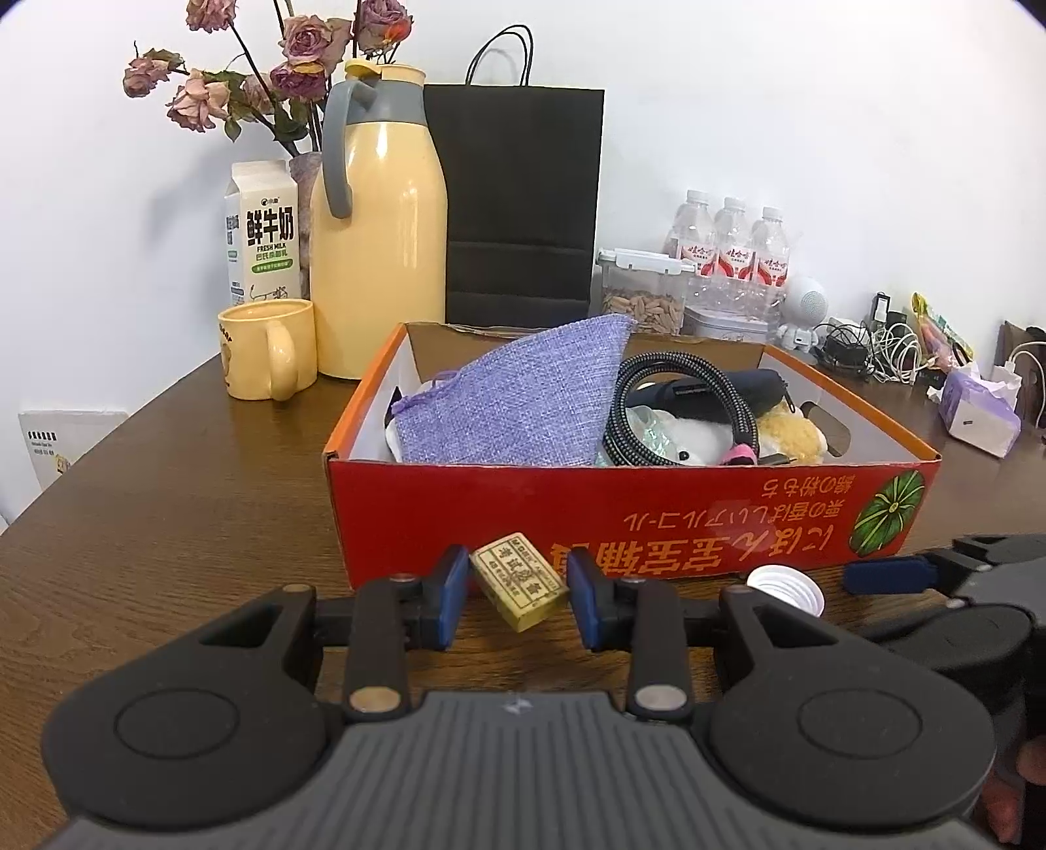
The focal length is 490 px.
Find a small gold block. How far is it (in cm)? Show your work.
Pixel: (520, 582)
Edges: (490, 600), (545, 559)
Size in pixels = sqrt((545 - 490)^2 + (600 - 559)^2) = 69 px
Real size: about 2.2 cm
Distance from the camera = focal length * real size / size in pixels = 490 * 2.2 / 69 = 15.6 cm
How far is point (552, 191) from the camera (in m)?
0.52
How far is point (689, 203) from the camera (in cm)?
61.1
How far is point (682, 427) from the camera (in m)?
0.28
